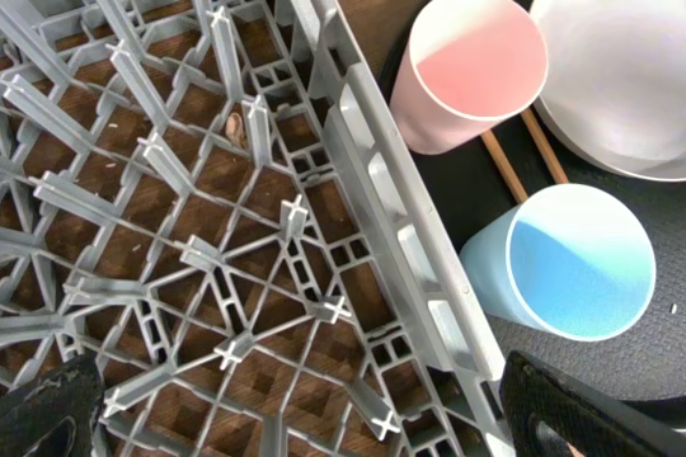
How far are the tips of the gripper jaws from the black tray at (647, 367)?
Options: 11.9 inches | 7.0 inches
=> 11.9 inches
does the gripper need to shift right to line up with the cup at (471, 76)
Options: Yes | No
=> Yes
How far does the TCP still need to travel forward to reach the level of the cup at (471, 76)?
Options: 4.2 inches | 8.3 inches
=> 8.3 inches
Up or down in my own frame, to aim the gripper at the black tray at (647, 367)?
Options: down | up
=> down
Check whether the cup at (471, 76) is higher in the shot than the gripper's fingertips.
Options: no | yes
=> yes
